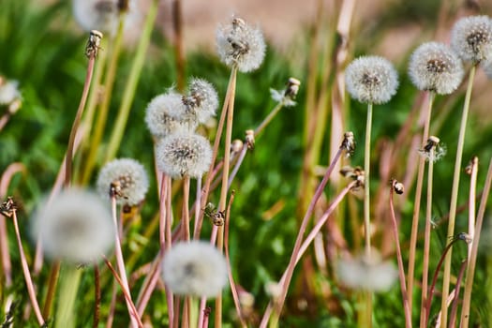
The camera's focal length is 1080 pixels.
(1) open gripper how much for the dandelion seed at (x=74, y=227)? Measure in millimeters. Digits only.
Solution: 47
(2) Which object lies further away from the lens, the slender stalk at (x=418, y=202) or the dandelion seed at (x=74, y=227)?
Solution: slender stalk
